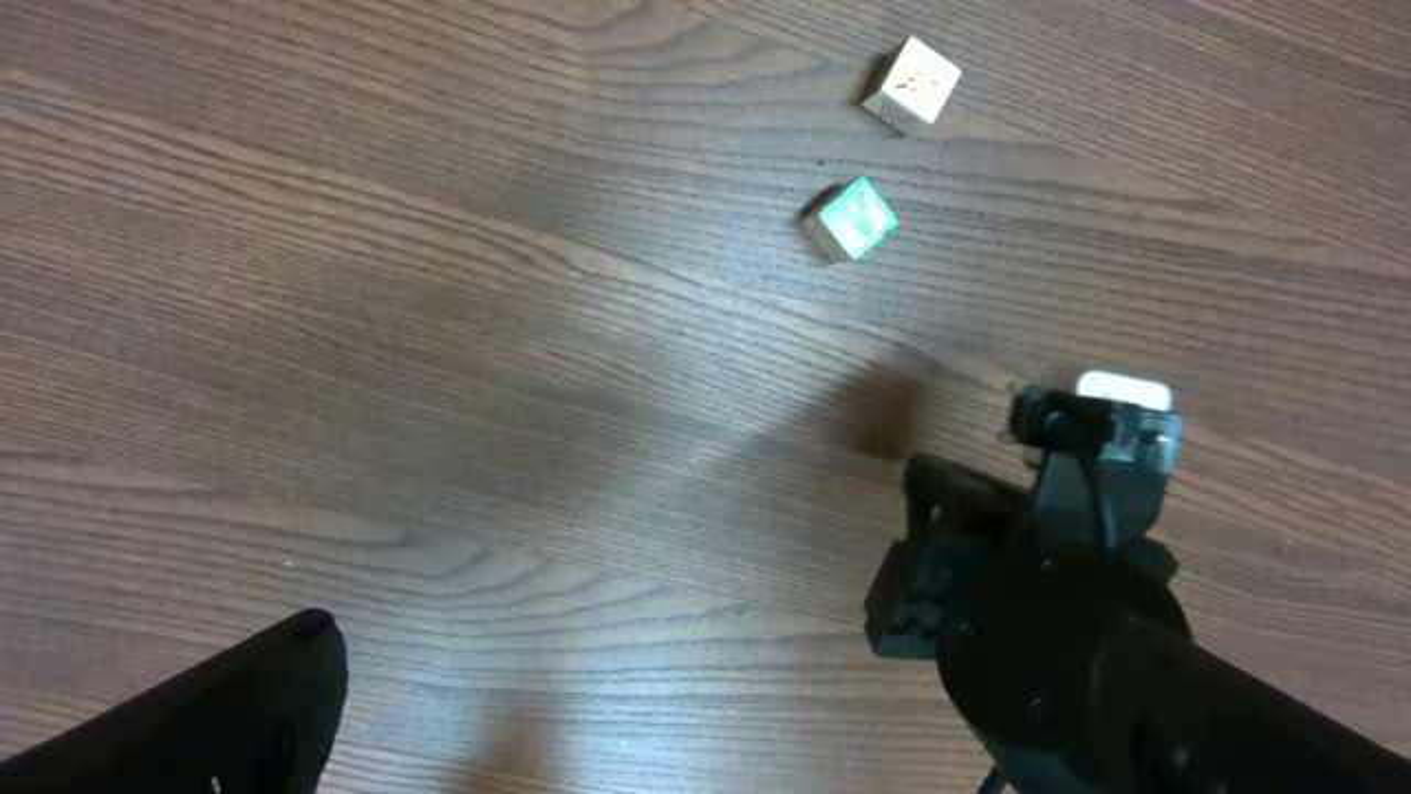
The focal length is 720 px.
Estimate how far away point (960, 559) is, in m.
0.27
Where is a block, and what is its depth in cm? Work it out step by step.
Pixel: (918, 78)
Opposite edges: (881, 67), (942, 108)
Span in the image = sqrt((942 - 881)^2 + (108 - 67)^2) = 73 px
Real span: about 3.5 cm
Distance = focal length * real span / span in the image = 720 * 3.5 / 73 = 34.5 cm
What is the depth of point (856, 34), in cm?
36.0
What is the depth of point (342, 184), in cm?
33.4
